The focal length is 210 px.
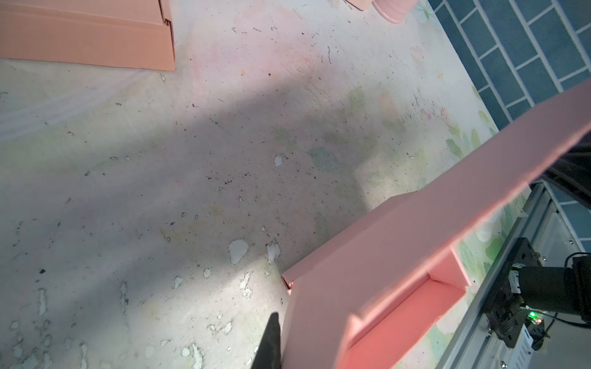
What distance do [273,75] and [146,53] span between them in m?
0.13

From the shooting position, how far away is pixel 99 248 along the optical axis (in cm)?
16.1

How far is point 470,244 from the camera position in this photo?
1.139ft

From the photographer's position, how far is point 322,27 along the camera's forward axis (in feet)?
1.04

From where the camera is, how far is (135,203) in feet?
0.58

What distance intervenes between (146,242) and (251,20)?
27.6 centimetres

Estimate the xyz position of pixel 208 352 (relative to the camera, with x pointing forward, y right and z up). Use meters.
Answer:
(0.174, -0.066, -0.118)

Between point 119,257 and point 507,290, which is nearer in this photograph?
point 119,257

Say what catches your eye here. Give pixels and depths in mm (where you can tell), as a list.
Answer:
- pink paper box (383,255)
- closed brown box (86,34): 163 mm
- blue brick wall (512,41): 457 mm

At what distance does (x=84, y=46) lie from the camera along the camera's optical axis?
170 millimetres

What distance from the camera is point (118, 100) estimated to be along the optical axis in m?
0.19

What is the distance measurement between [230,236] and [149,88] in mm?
155

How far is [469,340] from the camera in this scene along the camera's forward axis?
0.30m

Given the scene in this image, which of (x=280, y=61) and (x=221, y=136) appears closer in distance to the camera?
(x=221, y=136)

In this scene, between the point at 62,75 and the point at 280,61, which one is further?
the point at 280,61

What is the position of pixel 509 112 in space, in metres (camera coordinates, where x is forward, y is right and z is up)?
(0.504, 0.538, 0.204)

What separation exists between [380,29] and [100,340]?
0.54m

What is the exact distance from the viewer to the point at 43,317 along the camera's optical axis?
0.14 m
